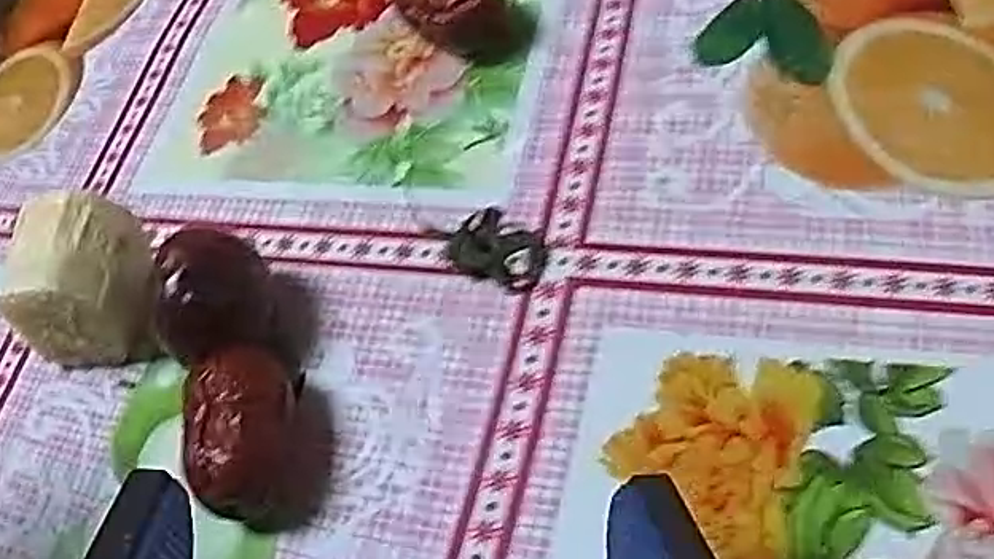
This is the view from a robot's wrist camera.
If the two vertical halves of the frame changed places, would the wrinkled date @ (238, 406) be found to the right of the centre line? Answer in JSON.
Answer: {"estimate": "yes"}
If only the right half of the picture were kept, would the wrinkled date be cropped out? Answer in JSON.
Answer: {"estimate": "yes"}
